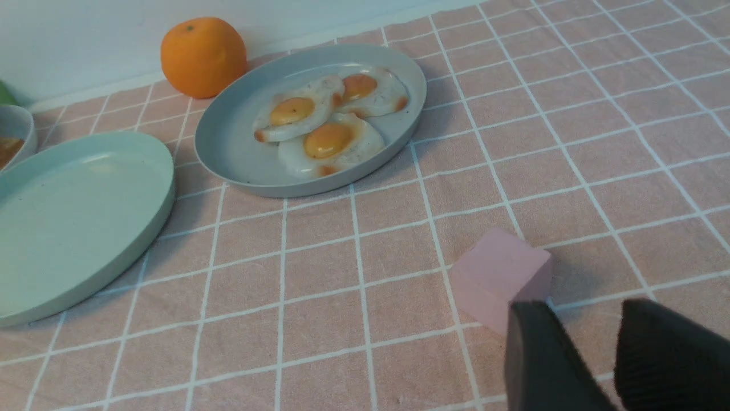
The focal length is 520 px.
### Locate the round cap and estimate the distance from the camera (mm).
No round cap in view, so I can't say.

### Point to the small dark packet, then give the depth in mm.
I can't answer that: there isn't a small dark packet in the photo.

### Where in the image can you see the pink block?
(x=502, y=274)

